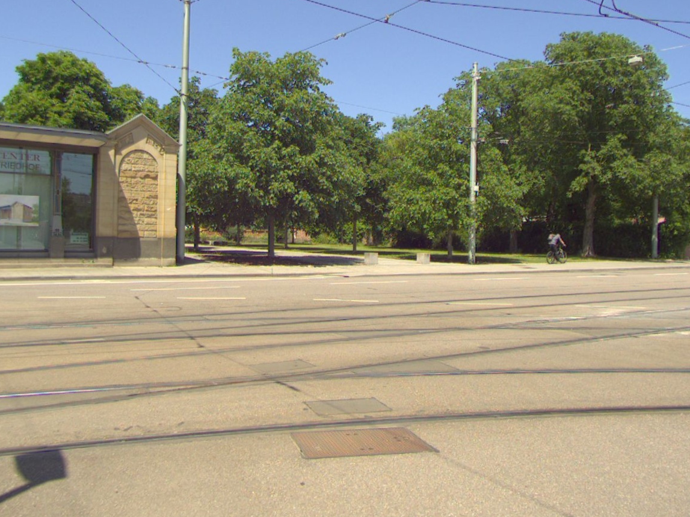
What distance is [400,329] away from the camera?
9204mm

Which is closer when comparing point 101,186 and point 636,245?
point 101,186

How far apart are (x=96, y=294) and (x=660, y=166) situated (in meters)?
35.2

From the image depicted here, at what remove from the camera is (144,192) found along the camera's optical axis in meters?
21.1

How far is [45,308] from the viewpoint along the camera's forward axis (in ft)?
31.3

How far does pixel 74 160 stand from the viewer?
22.2 meters

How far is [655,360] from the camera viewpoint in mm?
7659

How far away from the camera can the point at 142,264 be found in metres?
20.5

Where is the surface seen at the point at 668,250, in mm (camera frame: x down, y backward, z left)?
(-575, -43253, -21667)

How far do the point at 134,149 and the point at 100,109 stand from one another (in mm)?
17525

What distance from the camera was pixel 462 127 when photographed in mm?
32915

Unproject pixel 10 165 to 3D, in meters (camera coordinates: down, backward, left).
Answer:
(-3.02, -18.76, 11.35)

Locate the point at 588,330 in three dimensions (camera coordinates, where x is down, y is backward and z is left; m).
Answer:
(1.05, -9.76, -3.70)

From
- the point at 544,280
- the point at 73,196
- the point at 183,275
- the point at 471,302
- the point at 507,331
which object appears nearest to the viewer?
the point at 507,331

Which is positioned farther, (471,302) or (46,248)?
(46,248)

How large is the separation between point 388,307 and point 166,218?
1275 centimetres

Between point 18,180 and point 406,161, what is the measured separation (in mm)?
20489

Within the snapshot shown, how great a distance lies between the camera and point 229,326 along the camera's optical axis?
868 cm

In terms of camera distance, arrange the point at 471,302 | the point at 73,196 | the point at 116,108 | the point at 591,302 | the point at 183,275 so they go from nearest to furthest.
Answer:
the point at 471,302
the point at 591,302
the point at 183,275
the point at 73,196
the point at 116,108

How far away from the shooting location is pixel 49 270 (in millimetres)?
17289

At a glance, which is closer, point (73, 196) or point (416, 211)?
point (73, 196)

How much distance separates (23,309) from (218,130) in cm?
1696

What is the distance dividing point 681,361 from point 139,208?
17937mm
